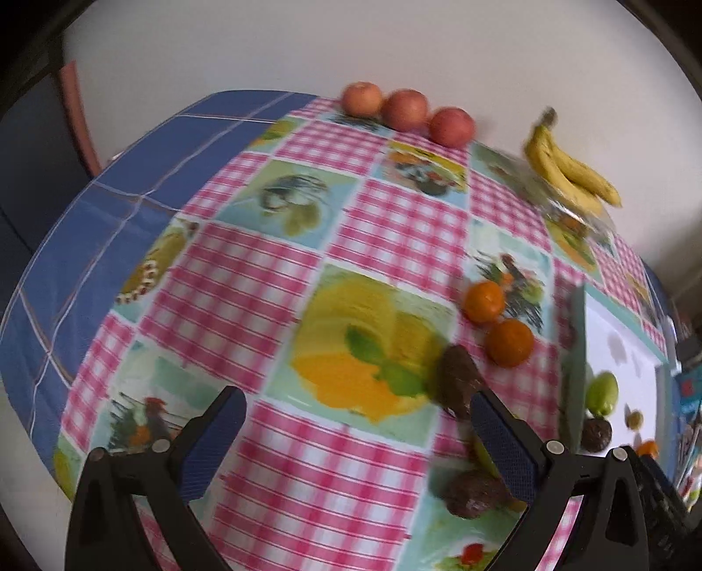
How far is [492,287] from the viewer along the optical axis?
19.6 centimetres

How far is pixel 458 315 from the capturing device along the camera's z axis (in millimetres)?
214

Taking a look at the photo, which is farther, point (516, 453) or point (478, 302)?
point (478, 302)

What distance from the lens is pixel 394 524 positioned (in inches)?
5.23

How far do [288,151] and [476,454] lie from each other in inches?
14.50

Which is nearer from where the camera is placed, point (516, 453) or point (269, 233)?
point (516, 453)

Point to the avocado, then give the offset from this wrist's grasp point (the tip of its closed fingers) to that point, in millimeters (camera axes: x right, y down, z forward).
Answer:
[456,380], offset (66, 11, 30)

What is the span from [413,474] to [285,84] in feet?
2.125

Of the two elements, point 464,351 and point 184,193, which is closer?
point 464,351

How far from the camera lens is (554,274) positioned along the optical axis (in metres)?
0.254

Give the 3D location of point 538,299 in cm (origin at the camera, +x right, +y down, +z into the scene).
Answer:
(19.2, -1.0, 23.6)

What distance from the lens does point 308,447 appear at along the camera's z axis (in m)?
0.153

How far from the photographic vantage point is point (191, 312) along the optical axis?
0.598 ft

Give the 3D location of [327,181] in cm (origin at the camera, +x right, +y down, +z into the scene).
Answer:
(-2.9, -13.7, 26.7)

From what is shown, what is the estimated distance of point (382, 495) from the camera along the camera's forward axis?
14.3cm

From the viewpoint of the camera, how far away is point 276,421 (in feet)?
0.520

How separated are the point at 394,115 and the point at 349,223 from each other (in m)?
0.243

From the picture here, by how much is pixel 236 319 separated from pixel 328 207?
139 millimetres
